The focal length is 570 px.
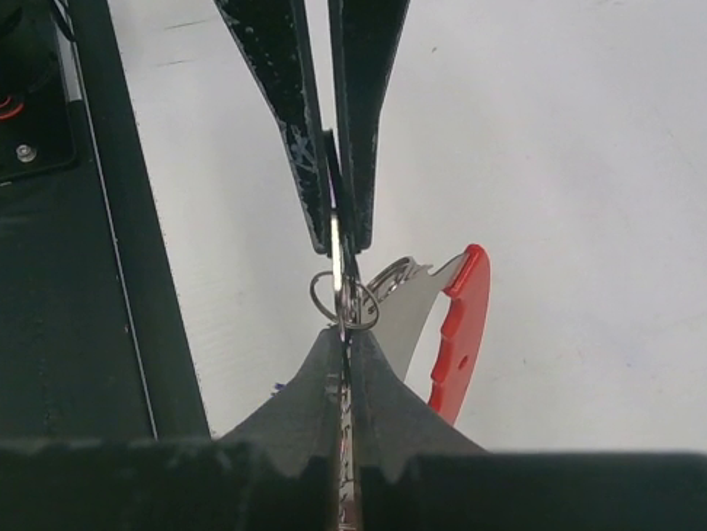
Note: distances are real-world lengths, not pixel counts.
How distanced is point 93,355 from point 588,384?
0.347 m

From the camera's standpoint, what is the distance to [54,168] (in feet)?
1.423

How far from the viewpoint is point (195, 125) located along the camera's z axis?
468 mm

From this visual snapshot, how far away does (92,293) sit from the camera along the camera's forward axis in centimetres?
40.1

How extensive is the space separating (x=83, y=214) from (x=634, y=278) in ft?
1.400

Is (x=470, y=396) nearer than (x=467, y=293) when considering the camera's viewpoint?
No

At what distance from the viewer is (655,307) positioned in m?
0.434

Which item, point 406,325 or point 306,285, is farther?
point 306,285

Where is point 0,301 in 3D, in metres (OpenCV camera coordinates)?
(-0.247, 0.026, 0.393)

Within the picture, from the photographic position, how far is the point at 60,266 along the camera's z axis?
1.334ft

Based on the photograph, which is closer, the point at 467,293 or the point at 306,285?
the point at 467,293

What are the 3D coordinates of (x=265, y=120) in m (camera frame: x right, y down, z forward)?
(-0.074, -0.121, 0.476)

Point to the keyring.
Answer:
(348, 300)

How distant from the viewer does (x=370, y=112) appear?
122mm

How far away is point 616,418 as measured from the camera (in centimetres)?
39.6

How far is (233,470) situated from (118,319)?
39.5 centimetres

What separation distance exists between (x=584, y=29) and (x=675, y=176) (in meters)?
0.172

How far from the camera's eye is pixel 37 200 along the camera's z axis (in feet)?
1.399
